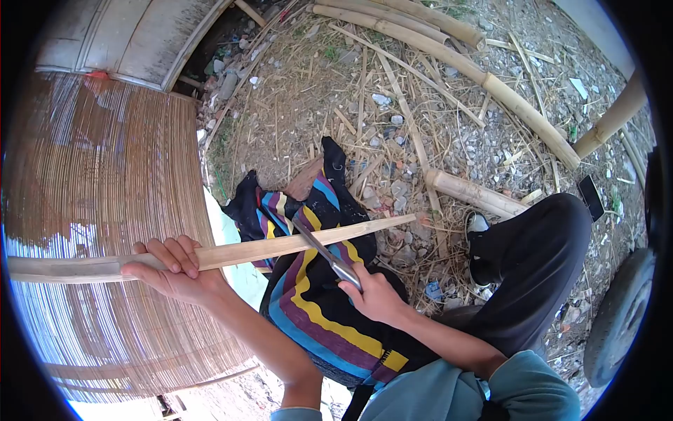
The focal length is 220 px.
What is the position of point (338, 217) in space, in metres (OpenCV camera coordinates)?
(0.022, 0.058, 0.783)

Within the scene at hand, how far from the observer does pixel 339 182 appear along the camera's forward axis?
0.832 m

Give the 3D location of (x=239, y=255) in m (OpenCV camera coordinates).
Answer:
(-0.120, 0.069, 0.253)

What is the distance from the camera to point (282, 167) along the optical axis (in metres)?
1.083

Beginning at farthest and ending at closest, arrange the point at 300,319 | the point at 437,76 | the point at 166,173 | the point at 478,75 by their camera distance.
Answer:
the point at 166,173, the point at 437,76, the point at 478,75, the point at 300,319

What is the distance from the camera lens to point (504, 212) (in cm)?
51.1

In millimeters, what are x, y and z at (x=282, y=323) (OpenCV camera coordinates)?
(-101, 247, 378)

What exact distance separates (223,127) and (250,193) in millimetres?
657

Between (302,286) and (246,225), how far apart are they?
2.292 ft

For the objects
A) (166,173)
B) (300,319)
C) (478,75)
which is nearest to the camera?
(300,319)

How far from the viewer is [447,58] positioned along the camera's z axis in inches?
24.44

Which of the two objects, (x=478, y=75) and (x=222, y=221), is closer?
(x=478, y=75)

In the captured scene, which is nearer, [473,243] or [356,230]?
[356,230]

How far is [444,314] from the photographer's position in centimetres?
56.7

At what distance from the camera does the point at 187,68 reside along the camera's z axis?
162.3 cm

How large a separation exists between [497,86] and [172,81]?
2.119 metres

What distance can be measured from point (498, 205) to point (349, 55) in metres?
0.921

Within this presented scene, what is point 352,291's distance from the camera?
1.111 ft

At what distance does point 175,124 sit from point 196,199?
615 millimetres

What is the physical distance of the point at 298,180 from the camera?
0.952 metres

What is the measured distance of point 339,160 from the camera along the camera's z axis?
0.834 metres

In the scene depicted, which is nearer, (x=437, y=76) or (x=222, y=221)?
(x=437, y=76)

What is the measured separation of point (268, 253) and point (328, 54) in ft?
3.488
